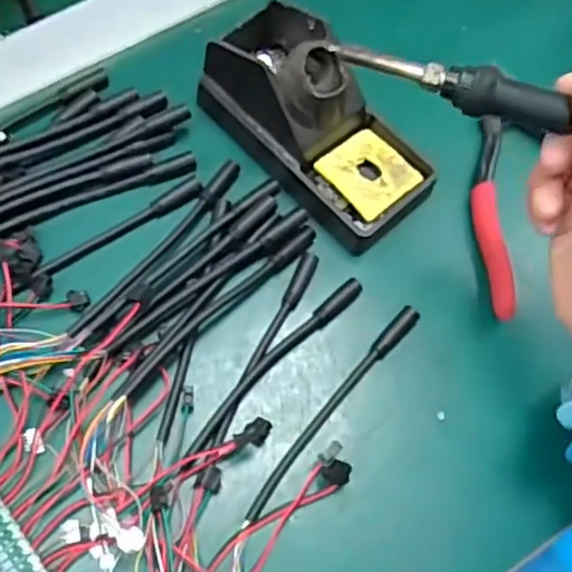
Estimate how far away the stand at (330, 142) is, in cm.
41.0
